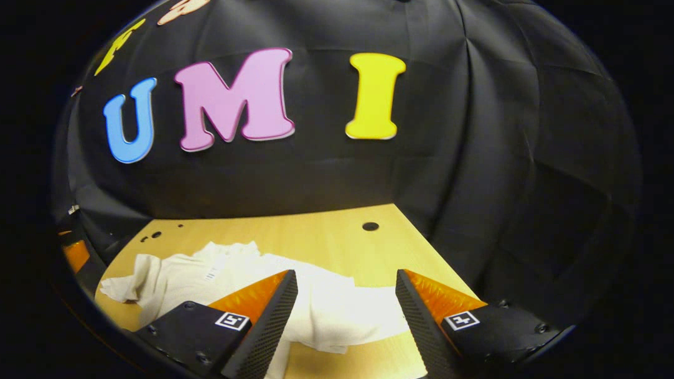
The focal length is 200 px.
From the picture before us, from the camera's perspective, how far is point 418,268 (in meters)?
0.43

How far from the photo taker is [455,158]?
0.67m

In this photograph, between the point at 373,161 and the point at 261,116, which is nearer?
the point at 261,116

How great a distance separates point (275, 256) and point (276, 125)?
1.358 feet

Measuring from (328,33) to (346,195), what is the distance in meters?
0.62

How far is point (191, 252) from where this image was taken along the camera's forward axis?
1.610 ft

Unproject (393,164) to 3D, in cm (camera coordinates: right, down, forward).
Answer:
(19.8, -9.9, 68.0)

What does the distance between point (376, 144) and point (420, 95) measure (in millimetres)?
246

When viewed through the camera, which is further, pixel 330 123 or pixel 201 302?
pixel 330 123

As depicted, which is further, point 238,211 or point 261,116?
point 238,211

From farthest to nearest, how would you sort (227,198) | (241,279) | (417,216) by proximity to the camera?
1. (417,216)
2. (227,198)
3. (241,279)

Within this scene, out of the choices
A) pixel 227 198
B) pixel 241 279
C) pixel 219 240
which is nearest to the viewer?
pixel 241 279

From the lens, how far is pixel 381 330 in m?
0.27

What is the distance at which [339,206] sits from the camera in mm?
740

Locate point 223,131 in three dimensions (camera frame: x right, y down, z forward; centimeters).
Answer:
(-34.2, -19.4, 50.1)

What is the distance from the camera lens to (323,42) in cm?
41.5

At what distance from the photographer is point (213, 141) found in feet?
1.69

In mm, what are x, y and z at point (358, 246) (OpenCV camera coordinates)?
(61, 183, 544)

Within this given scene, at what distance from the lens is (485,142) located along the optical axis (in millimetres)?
551

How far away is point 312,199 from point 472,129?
66.8 cm

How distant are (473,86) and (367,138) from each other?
1.646ft

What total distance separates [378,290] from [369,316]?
0.257 feet

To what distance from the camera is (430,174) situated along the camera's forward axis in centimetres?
72.2
